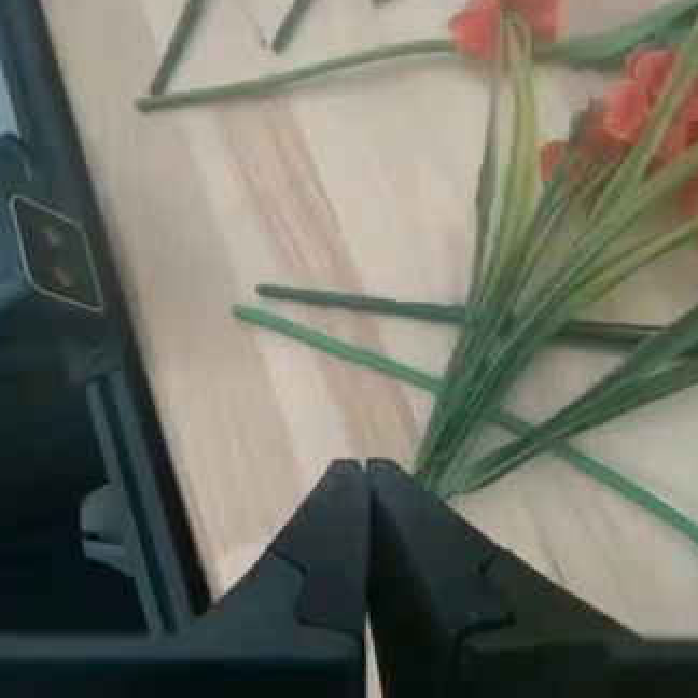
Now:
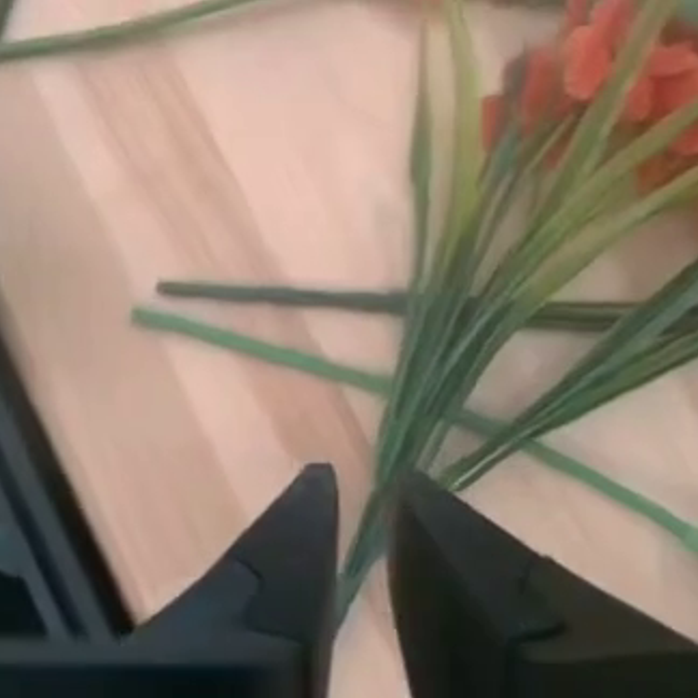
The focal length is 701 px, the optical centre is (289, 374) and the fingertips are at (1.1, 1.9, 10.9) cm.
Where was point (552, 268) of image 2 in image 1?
[584, 284]
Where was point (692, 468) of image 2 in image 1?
out of view
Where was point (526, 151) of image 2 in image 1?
[577, 186]
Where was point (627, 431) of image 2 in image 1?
[666, 448]
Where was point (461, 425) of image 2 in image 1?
[499, 425]
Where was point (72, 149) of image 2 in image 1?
[204, 177]
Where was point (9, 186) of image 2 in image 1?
[153, 203]
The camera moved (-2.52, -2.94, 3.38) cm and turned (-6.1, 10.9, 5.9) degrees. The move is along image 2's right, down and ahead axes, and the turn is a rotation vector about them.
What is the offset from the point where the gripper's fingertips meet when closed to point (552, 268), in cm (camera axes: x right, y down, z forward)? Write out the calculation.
Match in image 1: (584, 284)
Lens distortion: small
Without the rotation = (584, 284) rotated by (6.1, -10.9, -5.9) degrees = (428, 192)
Disparity in x = 428 - 552 = -124 px
Pixels from centre = 428 - 289 = 139 px
Depth = (focal length * move right - pixels from centre * move ahead) / disparity = (701 * (-2.52) - 139 * 3.38) / (-124) = (-1766.52 - 469.82) / (-124) = -2236.34 / (-124) = 18.0 cm
Right of the camera = (x - centre x) * depth / focal length = (552 - 289) * 18.0 / 701 = 6.8 cm
Down from the camera = (y - centre y) * depth / focal length = (268 - 374) * 18.0 / 701 = -2.7 cm
From the fingertips = (right, down, depth) - fingertips = (6.8, -2.7, 18.0) - (1.1, 1.9, 10.9) = (5.7, -4.6, 7.1) cm
Between the fingers? no
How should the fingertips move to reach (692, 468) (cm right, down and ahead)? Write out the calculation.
Match in image 1: out of view, so can't triangulate
Depth by eye: about 20.8 cm
Right of the camera = (x - centre x) * depth / focal length = (692 - 289) * 20.8 / 701 = 12.0 cm
Down from the camera = (y - centre y) * depth / focal length = (468 - 374) * 20.8 / 701 = 2.8 cm
From the fingertips = (right, down, depth) - fingertips = (12.0, 2.8, 20.8) - (1.1, 1.9, 10.9) = (10.9, 0.9, 9.9) cm
Between the fingers? no
